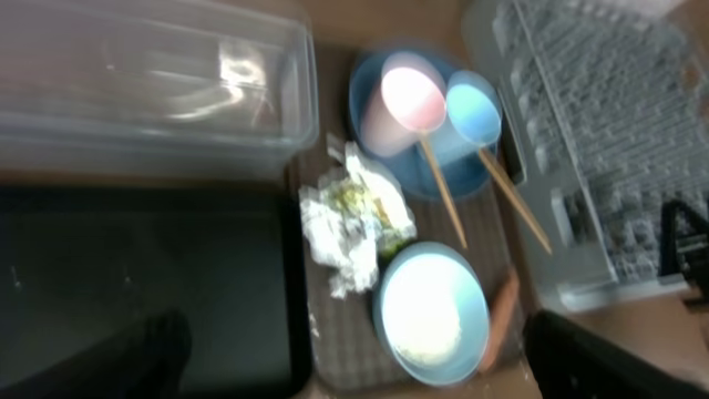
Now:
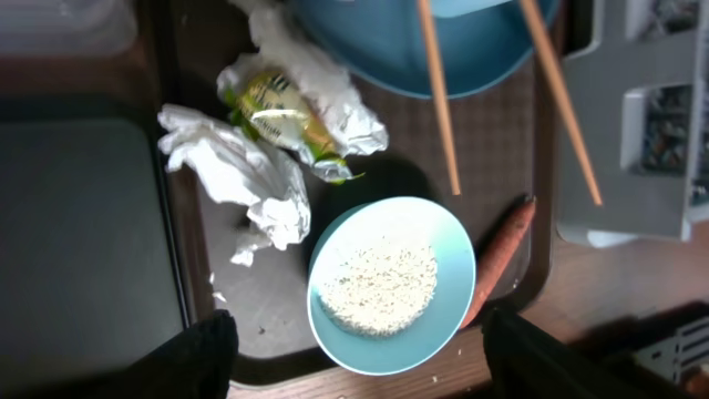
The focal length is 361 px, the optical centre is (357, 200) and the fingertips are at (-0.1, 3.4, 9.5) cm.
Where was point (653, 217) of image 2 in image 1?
[592, 270]
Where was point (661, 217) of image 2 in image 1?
[595, 268]
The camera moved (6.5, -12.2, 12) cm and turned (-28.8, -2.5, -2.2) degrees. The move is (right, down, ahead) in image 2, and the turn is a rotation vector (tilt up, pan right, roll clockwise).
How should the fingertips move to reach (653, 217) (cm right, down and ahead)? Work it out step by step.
Match in image 1: (592, 270)
Lens distortion: small
With the camera's turn undone = (592, 270) rotated by (28.8, 2.5, 2.2) degrees = (622, 93)
Parallax in y = 93 - 217 = -124 px
Pixels from centre = 93 - 200 = -107 px
Depth = (focal length * move down - pixels from centre * move ahead) / parallax = (361 * (-12.2) - (-107) * 12) / (-124) = (-4404.2 - (-1284)) / (-124) = -3120.2 / (-124) = 25.2 cm
Right of the camera ~ 21.0 cm
Down from the camera ~ 1.2 cm
From the fingertips = (right, down, depth) - fingertips = (21.0, 1.2, 25.2) - (-0.1, 3.4, 9.5) = (21.1, -2.2, 15.7) cm
Would the fingertips close on that exact spot? no
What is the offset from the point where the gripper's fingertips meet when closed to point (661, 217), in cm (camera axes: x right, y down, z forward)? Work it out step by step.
Match in image 1: (595, 268)
Lens distortion: small
With the camera's turn undone = (595, 268) rotated by (28.8, 2.5, 2.2) degrees = (626, 91)
Parallax in y = 91 - 217 = -126 px
Pixels from centre = 91 - 200 = -109 px
Depth = (focal length * move down - pixels from centre * move ahead) / parallax = (361 * (-12.2) - (-109) * 12) / (-126) = (-4404.2 - (-1308)) / (-126) = -3096.2 / (-126) = 24.6 cm
Right of the camera ~ 21.1 cm
Down from the camera ~ 1.2 cm
From the fingertips = (right, down, depth) - fingertips = (21.1, 1.2, 24.6) - (-0.1, 3.4, 9.5) = (21.2, -2.2, 15.1) cm
Would the fingertips close on that exact spot? no
